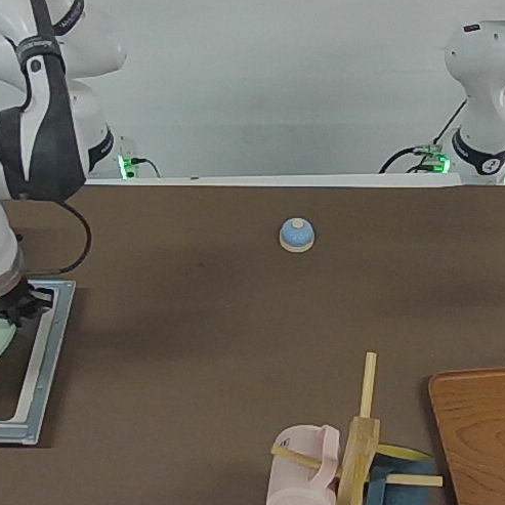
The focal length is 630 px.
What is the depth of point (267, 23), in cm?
162.3
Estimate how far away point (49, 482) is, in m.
0.891
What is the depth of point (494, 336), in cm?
104.5
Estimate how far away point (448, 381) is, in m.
0.988
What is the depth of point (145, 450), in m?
0.922
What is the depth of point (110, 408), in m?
0.963
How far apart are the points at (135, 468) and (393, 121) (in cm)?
138.4
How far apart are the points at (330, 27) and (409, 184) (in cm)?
62.7
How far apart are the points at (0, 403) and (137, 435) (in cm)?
22.0
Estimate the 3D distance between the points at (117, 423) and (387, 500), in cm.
45.2
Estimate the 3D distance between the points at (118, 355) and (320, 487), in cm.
46.7
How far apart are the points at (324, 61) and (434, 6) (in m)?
0.312
